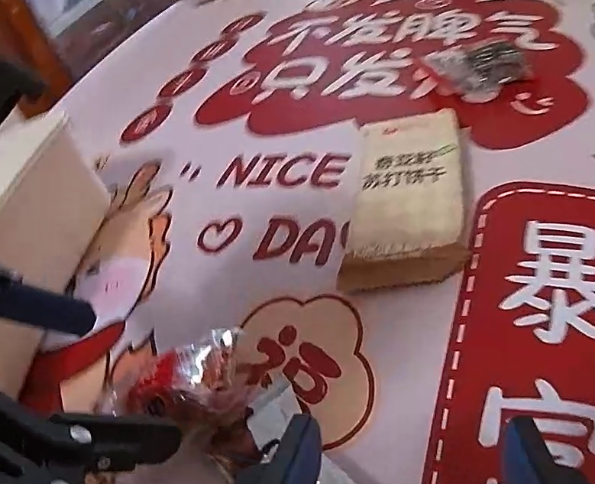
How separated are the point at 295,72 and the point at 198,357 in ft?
0.94

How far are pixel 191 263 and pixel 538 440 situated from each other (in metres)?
0.23

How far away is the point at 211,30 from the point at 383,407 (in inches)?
21.70

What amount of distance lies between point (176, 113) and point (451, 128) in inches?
10.78

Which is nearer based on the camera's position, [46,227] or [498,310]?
[498,310]

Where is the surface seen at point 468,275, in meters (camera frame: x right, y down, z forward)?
(0.081, 0.015, 0.211)

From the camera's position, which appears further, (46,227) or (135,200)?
(135,200)

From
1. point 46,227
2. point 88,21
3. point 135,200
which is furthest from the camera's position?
point 88,21

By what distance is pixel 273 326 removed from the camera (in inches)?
9.06

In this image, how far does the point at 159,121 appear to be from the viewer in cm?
43.3

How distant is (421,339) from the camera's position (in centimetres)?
19.8

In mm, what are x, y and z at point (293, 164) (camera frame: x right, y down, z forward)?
(-4, -51, 310)

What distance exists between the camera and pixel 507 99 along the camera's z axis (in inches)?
11.45

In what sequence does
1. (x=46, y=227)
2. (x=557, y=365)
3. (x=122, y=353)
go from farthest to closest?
(x=46, y=227)
(x=122, y=353)
(x=557, y=365)

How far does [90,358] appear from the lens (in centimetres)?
26.3

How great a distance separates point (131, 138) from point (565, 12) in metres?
0.44

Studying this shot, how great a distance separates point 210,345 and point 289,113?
20.6 centimetres

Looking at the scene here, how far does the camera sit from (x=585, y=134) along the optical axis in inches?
9.74

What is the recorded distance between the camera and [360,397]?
7.48 inches

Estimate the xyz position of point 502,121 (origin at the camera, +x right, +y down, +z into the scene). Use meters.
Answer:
(0.129, -0.082, 0.278)

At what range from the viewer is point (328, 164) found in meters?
0.30

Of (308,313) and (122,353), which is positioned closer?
(308,313)

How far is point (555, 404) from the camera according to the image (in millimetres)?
157
